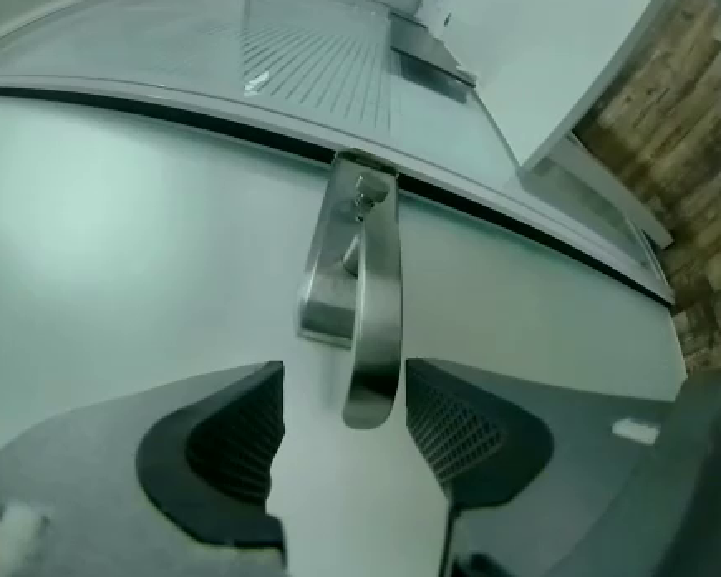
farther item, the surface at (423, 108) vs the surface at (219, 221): the surface at (423, 108)
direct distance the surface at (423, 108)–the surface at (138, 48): 52 cm
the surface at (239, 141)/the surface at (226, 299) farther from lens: the surface at (239, 141)
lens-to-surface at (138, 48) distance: 19 cm
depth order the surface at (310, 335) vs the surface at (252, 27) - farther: the surface at (252, 27)
